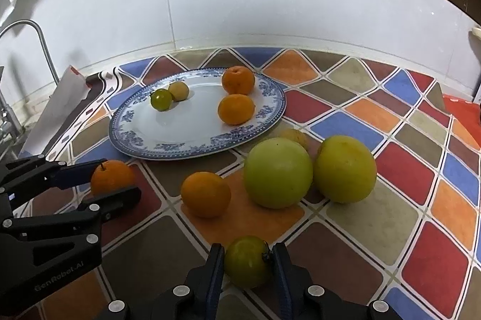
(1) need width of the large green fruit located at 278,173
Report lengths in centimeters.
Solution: 4.7 centimeters wide.
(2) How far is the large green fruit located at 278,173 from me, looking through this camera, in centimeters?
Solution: I'd estimate 13.6 centimeters.
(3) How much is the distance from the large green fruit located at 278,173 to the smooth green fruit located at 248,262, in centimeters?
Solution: Looks like 5.8 centimeters.
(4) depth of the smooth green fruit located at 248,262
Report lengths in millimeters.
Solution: The depth is 109 millimeters.
